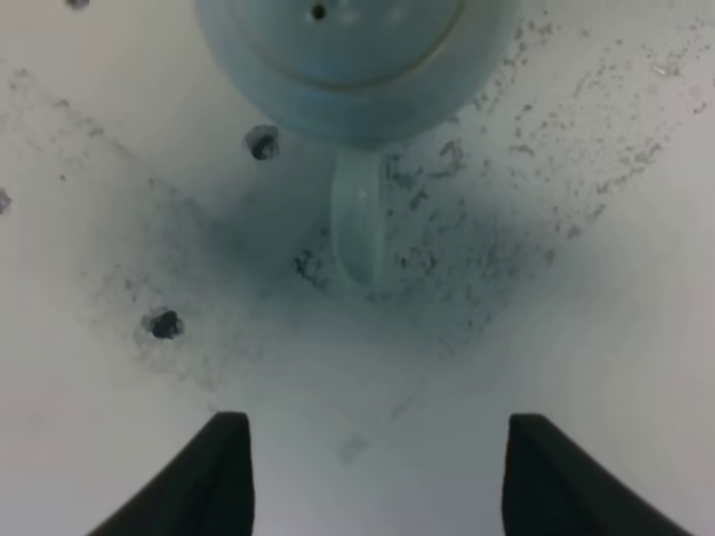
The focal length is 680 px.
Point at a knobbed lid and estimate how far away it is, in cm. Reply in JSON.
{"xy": [333, 44], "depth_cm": 19.5}
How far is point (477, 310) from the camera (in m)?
0.213
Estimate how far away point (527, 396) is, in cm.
21.9
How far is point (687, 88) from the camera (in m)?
0.191
